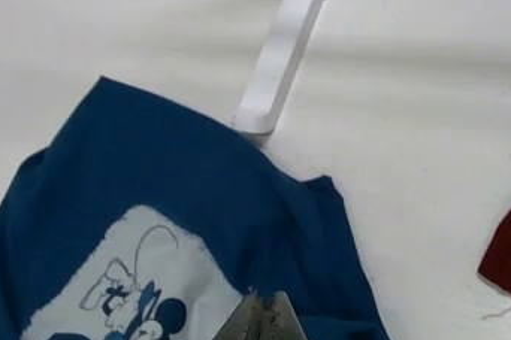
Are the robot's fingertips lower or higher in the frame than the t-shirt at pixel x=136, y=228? In the frame, the robot's fingertips appear lower than the t-shirt at pixel x=136, y=228.
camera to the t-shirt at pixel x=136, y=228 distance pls It's 0.469 m away.
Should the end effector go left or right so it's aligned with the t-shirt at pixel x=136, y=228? Left, that's it.
